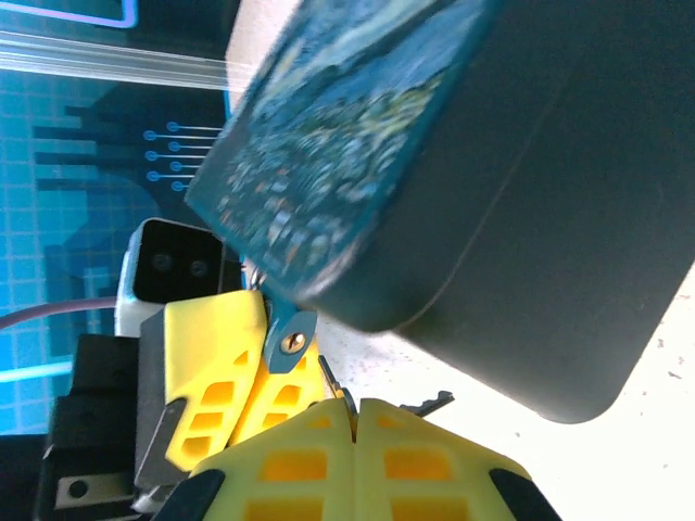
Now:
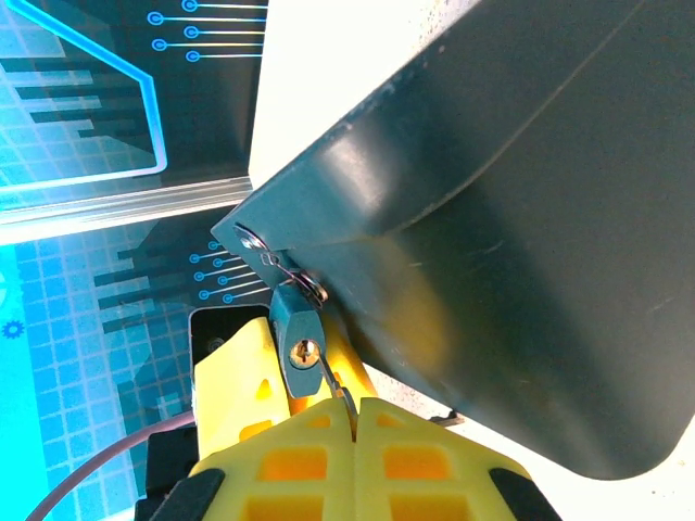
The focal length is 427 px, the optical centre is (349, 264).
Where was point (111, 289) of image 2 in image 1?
[51, 145]
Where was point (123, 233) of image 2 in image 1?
[74, 87]
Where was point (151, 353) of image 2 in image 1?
[86, 222]
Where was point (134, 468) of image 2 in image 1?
[48, 331]
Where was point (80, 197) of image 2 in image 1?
[28, 30]
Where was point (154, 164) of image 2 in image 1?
[121, 18]
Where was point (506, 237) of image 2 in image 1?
moved
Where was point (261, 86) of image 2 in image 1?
out of view
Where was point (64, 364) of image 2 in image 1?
out of view
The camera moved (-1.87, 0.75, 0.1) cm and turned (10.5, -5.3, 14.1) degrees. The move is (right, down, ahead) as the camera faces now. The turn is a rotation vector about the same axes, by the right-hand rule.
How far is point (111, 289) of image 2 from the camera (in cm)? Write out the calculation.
Match in image 1: (51, 145)
Lens distortion: small
Corrected for the turn = (51, 145) rotated by (-10.5, 5.3, -14.1) degrees = (102, 295)
Shift in x = 102 - 111 = -9 px, too small to triangulate
Estimated depth ≈ 73.4 cm
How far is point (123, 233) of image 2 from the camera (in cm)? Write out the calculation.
Match in image 1: (74, 87)
Lens distortion: small
Corrected for the turn = (74, 87) rotated by (-10.5, 5.3, -14.1) degrees = (115, 239)
Shift in x = 115 - 123 = -8 px, too small to triangulate
Estimated depth ≈ 77.3 cm
